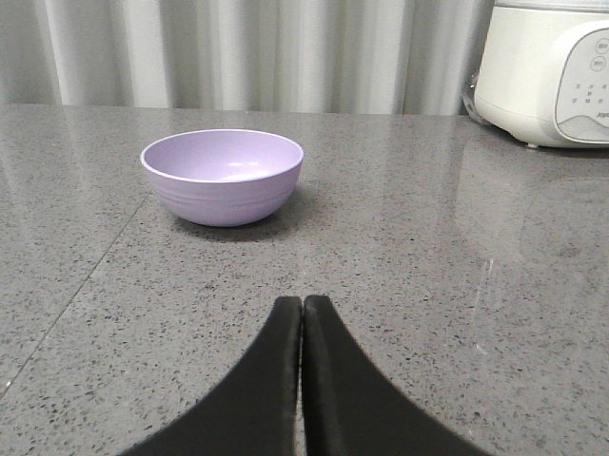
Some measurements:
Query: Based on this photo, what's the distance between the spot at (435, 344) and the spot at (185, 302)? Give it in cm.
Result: 15.6 cm.
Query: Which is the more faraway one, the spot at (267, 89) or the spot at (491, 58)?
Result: The spot at (267, 89).
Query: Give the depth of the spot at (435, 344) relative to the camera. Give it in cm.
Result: 27.4 cm.
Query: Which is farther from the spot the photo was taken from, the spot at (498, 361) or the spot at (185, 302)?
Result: The spot at (185, 302).
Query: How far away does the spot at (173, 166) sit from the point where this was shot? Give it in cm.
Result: 42.7 cm.
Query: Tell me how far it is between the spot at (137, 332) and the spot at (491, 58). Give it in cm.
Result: 58.2 cm.
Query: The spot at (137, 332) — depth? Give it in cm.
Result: 27.8 cm.
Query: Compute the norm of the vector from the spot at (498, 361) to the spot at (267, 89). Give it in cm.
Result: 61.5 cm.
